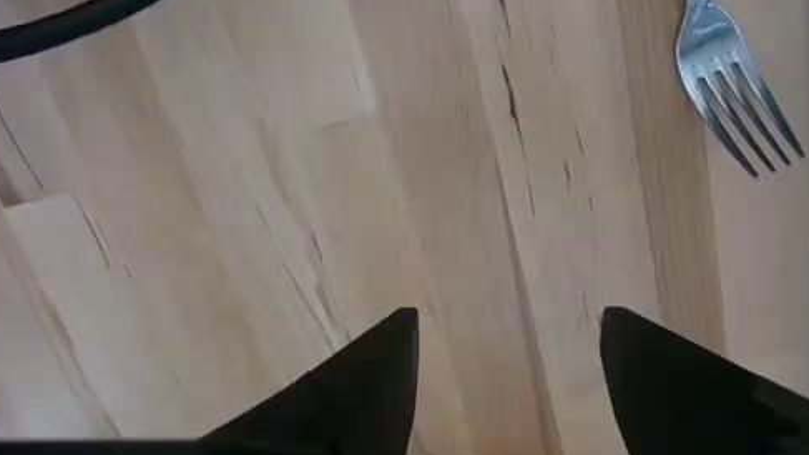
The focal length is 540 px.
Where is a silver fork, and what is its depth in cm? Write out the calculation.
Pixel: (723, 80)
Opposite edges: (681, 74), (744, 41)
Size in pixels = √((744 - 681)² + (74 - 41)²) = 71 px
True size ≈ 2.8 cm
Depth = focal length × true size / size in pixels = 540 × 2.8 / 71 = 21.3 cm
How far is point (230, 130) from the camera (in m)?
0.228
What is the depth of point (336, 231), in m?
0.242
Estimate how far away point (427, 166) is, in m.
0.233
